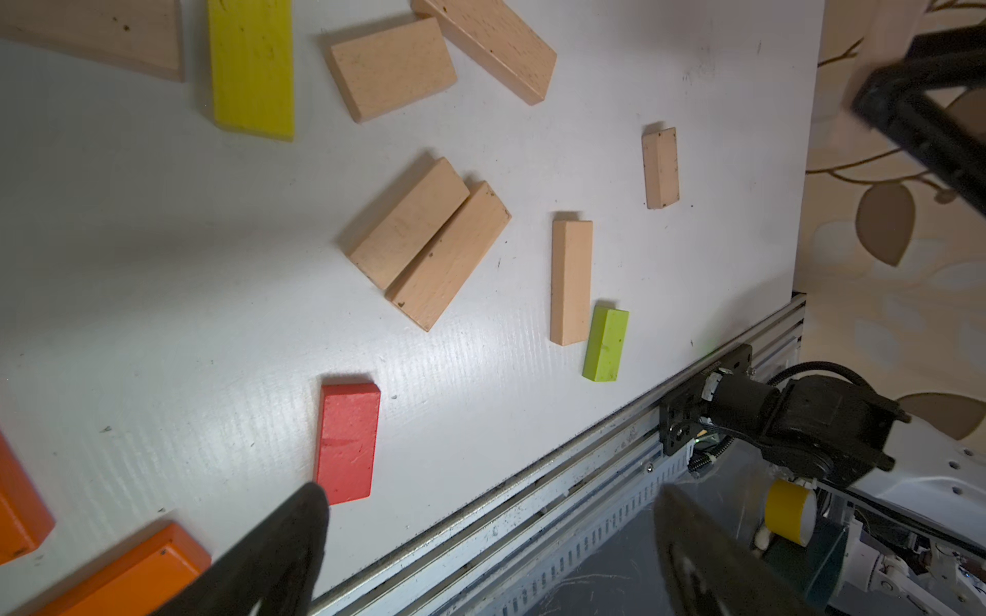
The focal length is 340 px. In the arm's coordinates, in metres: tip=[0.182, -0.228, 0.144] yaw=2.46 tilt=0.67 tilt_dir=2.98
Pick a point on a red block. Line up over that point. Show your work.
Red block: at (351, 403)
Where the gripper would land: (365, 370)
Error right in the picture ≈ -0.011 m
Error up in the picture ≈ -0.012 m
Picture right, in the arm's axes = (cos(yaw), sin(yaw)) = (cos(2.46), sin(2.46)) = (-0.777, 0.630)
Picture up, in the arm's axes = (-sin(yaw), cos(yaw)) = (-0.630, -0.777)
Move = error right × picture right + error up × picture up = -0.011 × (-0.777, 0.630) + (-0.012) × (-0.630, -0.777) = (0.016, 0.002) m
Target = tip + move = (0.182, -0.228) + (0.016, 0.002) = (0.198, -0.226) m
Distance to move = √(0.016² + 0.002²) = 0.016 m
Lined up before the move (within 0.02 m)? 0.016 < 0.02, so yes
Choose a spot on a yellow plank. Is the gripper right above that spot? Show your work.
Yellow plank: at (251, 41)
Where the gripper would land: (365, 370)
Error right in the picture ≈ -0.041 m
Error up in the picture ≈ 0.143 m
Picture right, in the arm's axes = (cos(yaw), sin(yaw)) = (cos(2.46), sin(2.46)) = (-0.777, 0.630)
Picture up, in the arm's axes = (-sin(yaw), cos(yaw)) = (-0.630, -0.777)
Move = error right × picture right + error up × picture up = -0.041 × (-0.777, 0.630) + 0.143 × (-0.630, -0.777) = (-0.058, -0.137) m
Target = tip + move = (0.182, -0.228) + (-0.058, -0.137) = (0.124, -0.365) m
Distance to move = √((-0.058)² + (-0.137)²) = 0.149 m
Lined up (within 0.02 m)? 0.149 ≥ 0.02, so no
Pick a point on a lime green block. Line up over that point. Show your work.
Lime green block: at (607, 332)
Where the gripper would land: (365, 370)
Error right in the picture ≈ 0.193 m
Error up in the picture ≈ 0.000 m
Picture right, in the arm's axes = (cos(yaw), sin(yaw)) = (cos(2.46), sin(2.46)) = (-0.777, 0.630)
Picture up, in the arm's axes = (-sin(yaw), cos(yaw)) = (-0.630, -0.777)
Move = error right × picture right + error up × picture up = 0.193 × (-0.777, 0.630) + 0.000 × (-0.630, -0.777) = (-0.150, 0.122) m
Target = tip + move = (0.182, -0.228) + (-0.150, 0.122) = (0.032, -0.106) m
Distance to move = √((-0.150)² + 0.122²) = 0.193 m
Lined up before the move (within 0.02 m)? 0.193 ≥ 0.02, so no
